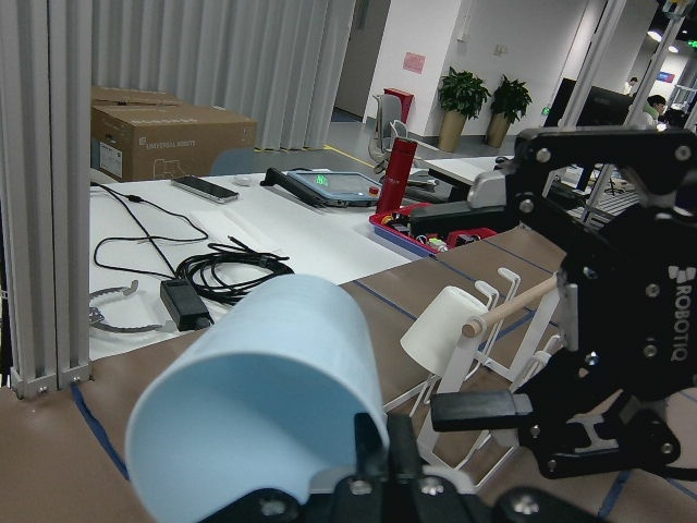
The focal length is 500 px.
Of the two, pixel (490, 243) and pixel (183, 281), which one is farther back? Answer: pixel (490, 243)
Checking: how far is pixel (247, 276) from my camera right now in mm? Answer: about 948 mm
Where along the depth axis is pixel (184, 321), counting from the camera in mm? Answer: about 758 mm
Which is more close to camera, pixel (426, 291) or pixel (61, 90)? Answer: pixel (61, 90)
Range to pixel (570, 499) in mm? Answer: about 541 mm
how far away is pixel (184, 321) from pixel (247, 276)
Give it in mm. Answer: about 208 mm
